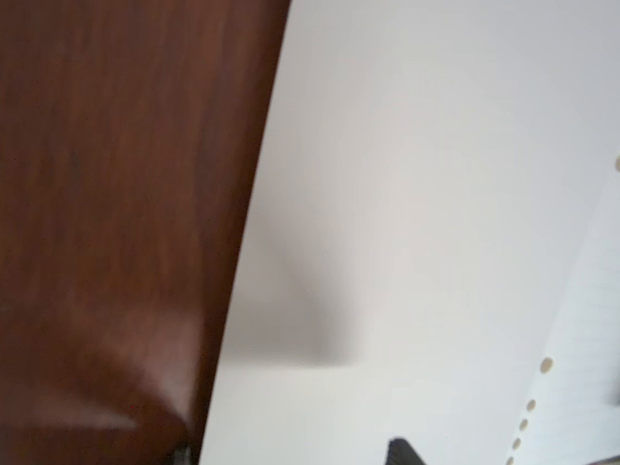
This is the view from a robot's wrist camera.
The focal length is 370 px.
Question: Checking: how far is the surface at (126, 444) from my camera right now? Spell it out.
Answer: nine centimetres

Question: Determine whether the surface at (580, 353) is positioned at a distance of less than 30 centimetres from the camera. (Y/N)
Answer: Y

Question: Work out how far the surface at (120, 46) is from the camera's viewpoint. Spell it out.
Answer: seven centimetres

